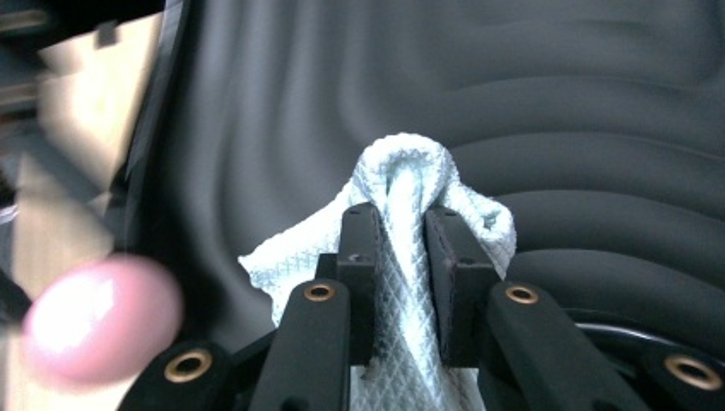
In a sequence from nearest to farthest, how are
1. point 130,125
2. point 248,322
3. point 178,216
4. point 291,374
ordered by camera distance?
point 291,374 < point 248,322 < point 178,216 < point 130,125

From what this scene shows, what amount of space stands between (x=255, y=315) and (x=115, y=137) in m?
0.215

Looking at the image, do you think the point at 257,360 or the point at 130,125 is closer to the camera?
the point at 257,360

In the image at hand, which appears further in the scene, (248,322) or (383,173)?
(248,322)

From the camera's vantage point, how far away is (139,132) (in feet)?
1.047

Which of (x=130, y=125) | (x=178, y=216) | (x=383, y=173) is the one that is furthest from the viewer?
(x=130, y=125)

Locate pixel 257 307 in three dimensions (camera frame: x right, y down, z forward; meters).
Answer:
(-0.064, 0.062, 0.227)

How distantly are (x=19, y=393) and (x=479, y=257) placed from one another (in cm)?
26.5

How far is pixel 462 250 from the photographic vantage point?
78 millimetres

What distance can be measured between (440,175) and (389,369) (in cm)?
5.1

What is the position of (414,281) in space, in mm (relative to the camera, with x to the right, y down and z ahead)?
(12, 18, 87)

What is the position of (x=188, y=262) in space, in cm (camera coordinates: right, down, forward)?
(-11.5, 3.8, 24.6)

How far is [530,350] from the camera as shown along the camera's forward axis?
0.056 meters

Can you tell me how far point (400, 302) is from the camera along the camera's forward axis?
8.5 centimetres

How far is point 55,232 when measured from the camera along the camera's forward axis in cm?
26.5

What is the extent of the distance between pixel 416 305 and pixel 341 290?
0.023 m

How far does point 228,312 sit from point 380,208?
0.167 meters

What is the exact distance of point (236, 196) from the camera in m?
0.275

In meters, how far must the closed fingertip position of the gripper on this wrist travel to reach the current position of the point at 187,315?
0.173

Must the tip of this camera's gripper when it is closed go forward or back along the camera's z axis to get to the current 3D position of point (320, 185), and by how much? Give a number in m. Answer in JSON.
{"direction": "forward", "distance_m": 0.161}

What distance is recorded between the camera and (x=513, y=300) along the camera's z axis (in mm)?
68

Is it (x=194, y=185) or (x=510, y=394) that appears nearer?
(x=510, y=394)

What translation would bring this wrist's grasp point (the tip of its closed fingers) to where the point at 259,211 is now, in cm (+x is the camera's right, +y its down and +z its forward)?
(-8.3, -0.2, 15.4)

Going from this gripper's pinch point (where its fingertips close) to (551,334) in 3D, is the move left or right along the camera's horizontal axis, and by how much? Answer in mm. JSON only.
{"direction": "right", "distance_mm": 21}

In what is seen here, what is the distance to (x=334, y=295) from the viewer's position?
0.068m

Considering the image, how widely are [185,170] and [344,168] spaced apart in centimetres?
12.7

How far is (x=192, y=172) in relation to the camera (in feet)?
0.953
